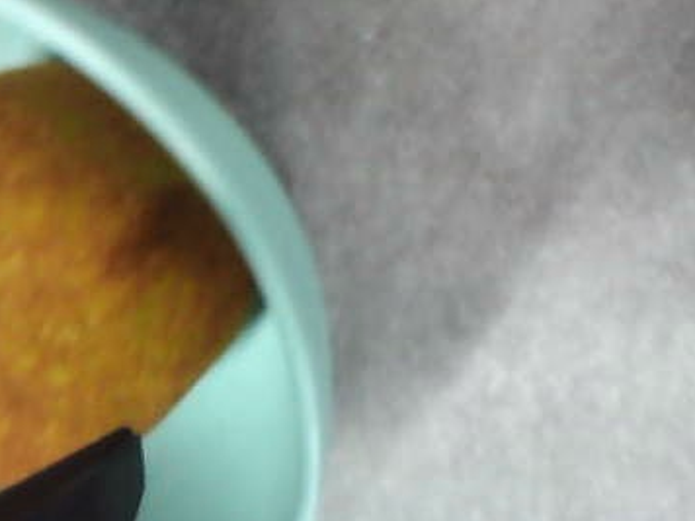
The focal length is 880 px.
Does the camera see the surface at 301,502 from a shorter distance than the surface at 559,361? Return JSON. Answer: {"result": true}
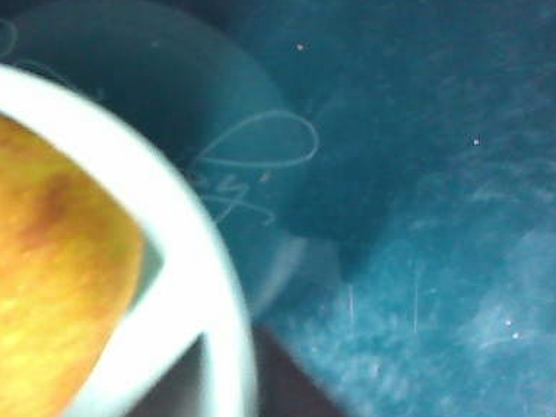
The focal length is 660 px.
Does the camera see the surface at 102,234 from a shorter distance than the surface at 320,228? Return JSON. Answer: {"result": true}
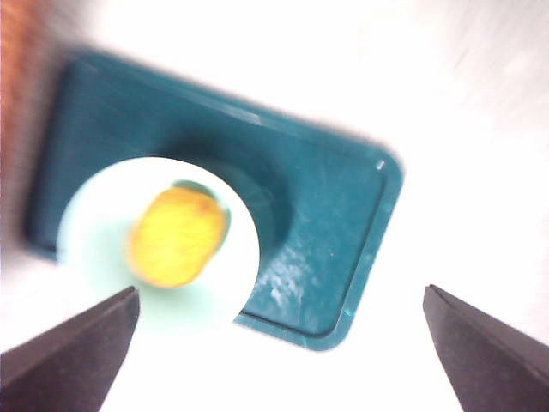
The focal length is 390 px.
Does the camera see the surface at 211,196 from a shorter distance than the surface at 36,362? Return JSON. Answer: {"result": false}
